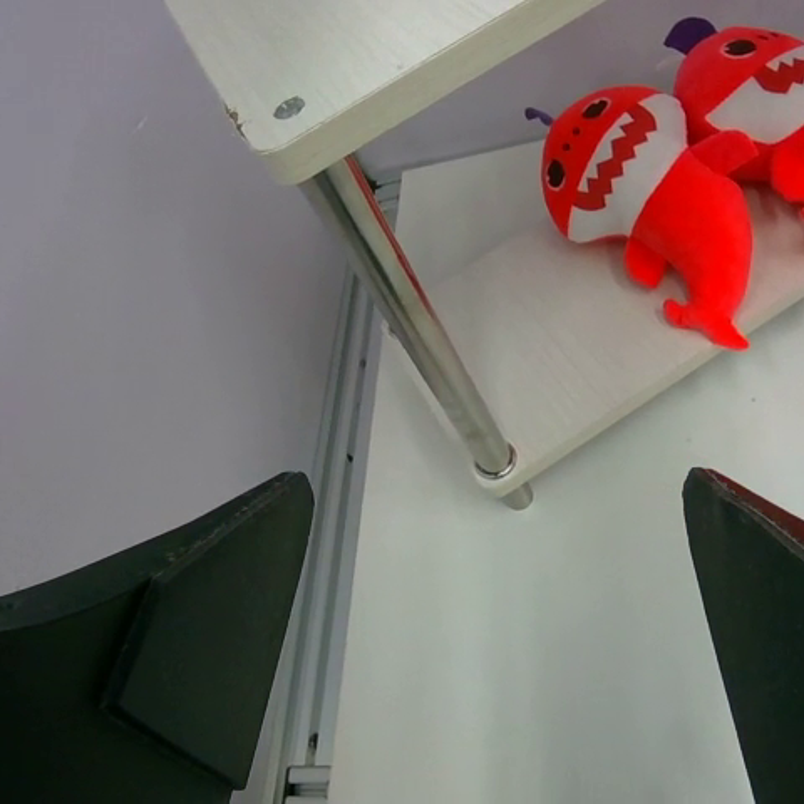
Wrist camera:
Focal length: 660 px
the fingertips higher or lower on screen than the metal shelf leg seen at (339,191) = Lower.
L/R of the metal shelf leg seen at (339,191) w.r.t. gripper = Left.
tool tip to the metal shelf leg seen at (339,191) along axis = 0.142 m.
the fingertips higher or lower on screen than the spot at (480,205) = Lower.
